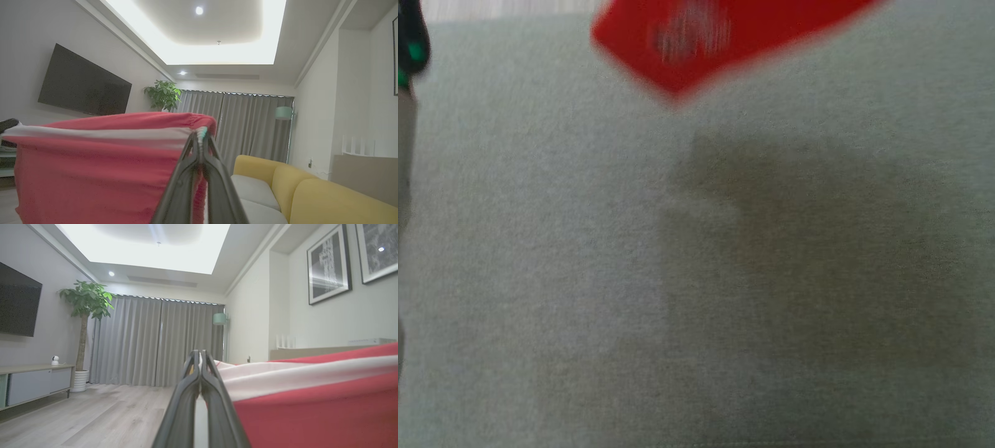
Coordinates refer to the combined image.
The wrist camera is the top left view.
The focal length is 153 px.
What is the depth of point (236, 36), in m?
2.327
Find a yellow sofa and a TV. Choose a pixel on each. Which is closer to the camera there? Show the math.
Yellow sofa: at (311, 199), depth ≈ 86.5 cm
TV: at (84, 84), depth ≈ 207.1 cm
Compare the depths: 86.5 < 207.1
Closer: yellow sofa
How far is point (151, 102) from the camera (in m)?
3.542
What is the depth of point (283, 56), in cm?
247.1
